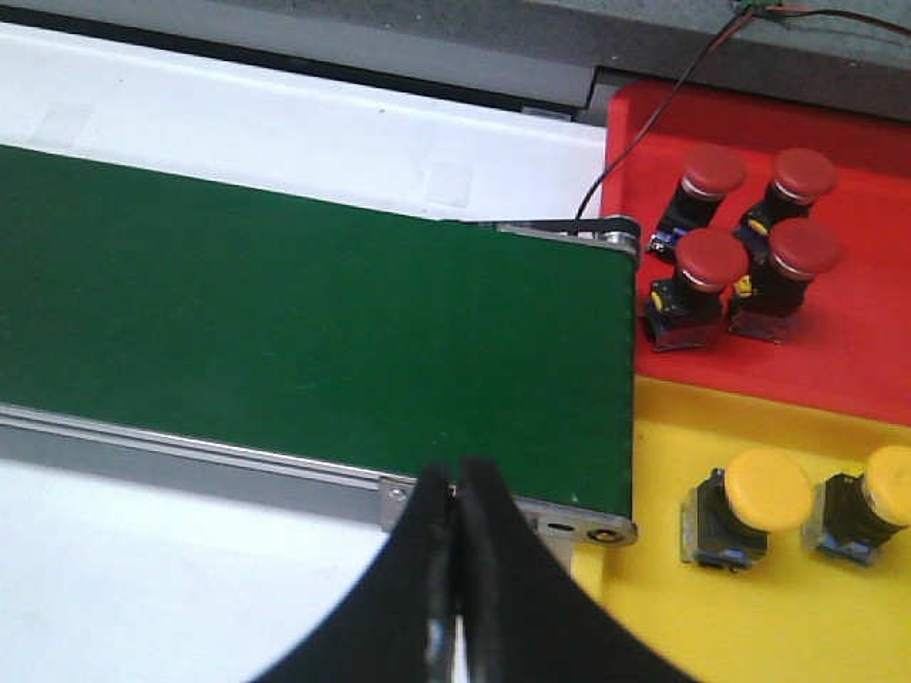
Question: I need the distance between the fingertips and the red button near column 804, row 174. (in inches)
Answer: 14.8 in

Question: How far ahead of your fingertips is the yellow tray near column 804, row 618, counting only the way the gripper faces? (in inches)
Answer: 6.9 in

Question: What is the fingertip distance to the red tray near column 846, row 362? (in inches)
Answer: 15.5 in

Question: From the wrist cam's point of view, where is the yellow tray near column 804, row 618 relative to the gripper's aim, horizontally and vertically? (in inches)
Answer: right by 6.6 in / down by 7.2 in

